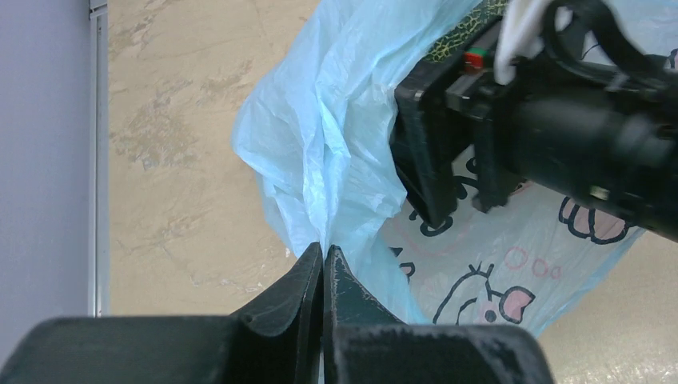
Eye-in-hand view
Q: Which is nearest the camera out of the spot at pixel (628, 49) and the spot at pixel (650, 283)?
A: The spot at pixel (628, 49).
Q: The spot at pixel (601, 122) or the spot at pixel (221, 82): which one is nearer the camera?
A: The spot at pixel (601, 122) is closest.
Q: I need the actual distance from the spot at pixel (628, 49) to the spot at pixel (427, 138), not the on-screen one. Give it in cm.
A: Approximately 8.0 cm.
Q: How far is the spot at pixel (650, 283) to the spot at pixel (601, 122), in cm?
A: Around 24.0 cm.
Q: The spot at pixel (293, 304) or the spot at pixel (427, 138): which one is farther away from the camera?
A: It's the spot at pixel (427, 138).
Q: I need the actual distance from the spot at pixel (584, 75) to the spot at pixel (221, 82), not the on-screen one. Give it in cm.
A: roughly 38.9 cm
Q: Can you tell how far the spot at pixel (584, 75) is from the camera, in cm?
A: It's roughly 13.8 cm from the lens.
